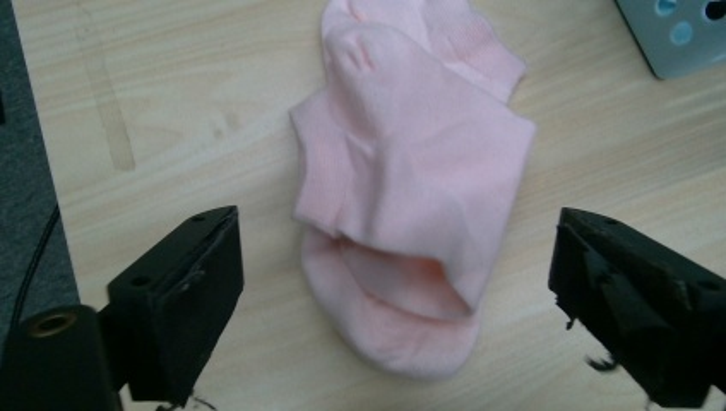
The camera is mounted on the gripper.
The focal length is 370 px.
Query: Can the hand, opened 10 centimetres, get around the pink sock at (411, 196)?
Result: Yes
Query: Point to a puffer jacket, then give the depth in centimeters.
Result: I can't see the puffer jacket here.
